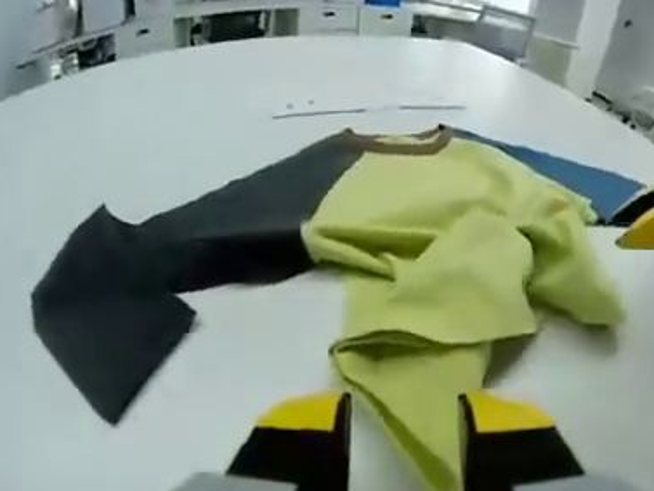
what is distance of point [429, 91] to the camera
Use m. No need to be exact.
roughly 0.56 meters
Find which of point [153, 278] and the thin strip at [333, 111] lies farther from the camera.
the thin strip at [333, 111]
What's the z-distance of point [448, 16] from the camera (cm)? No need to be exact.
roughly 229 centimeters
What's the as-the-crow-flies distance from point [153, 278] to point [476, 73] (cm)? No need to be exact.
roughly 75 centimeters
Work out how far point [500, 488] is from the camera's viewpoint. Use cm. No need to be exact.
roughly 6 centimeters
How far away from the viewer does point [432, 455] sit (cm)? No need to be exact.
roughly 14 centimeters
